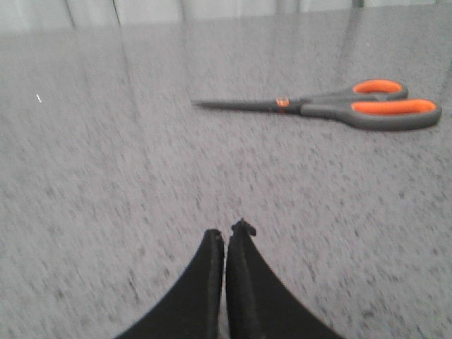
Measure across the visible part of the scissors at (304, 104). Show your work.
Actual size ≈ 20.1 cm
Opposite edges: (193, 104), (438, 104)
Size in pixels = 438 - 193 = 245 px
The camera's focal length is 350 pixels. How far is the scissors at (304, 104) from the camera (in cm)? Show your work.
Depth = focal length × actual size / size in pixels = 350 × 20.1 / 245 = 28.7 cm
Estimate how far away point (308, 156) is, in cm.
24.3
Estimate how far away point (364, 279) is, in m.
0.160
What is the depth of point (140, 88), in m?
0.358
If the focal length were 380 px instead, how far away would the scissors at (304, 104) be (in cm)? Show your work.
Depth = focal length × actual size / size in pixels = 380 × 20.1 / 245 = 31.2 cm
